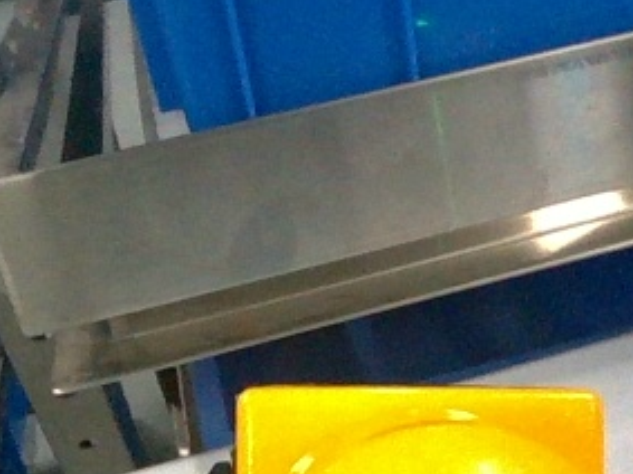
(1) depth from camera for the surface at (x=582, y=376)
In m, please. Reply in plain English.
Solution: The distance between the lens and the surface at (x=582, y=376) is 0.463 m.
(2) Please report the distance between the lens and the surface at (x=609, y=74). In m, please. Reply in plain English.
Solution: The range from the camera to the surface at (x=609, y=74) is 0.373 m.
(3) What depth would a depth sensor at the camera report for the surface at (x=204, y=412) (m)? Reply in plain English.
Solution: The surface at (x=204, y=412) sits 0.551 m from the camera.
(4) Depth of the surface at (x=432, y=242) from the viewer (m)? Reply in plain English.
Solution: The camera's distance to the surface at (x=432, y=242) comes out to 0.408 m.
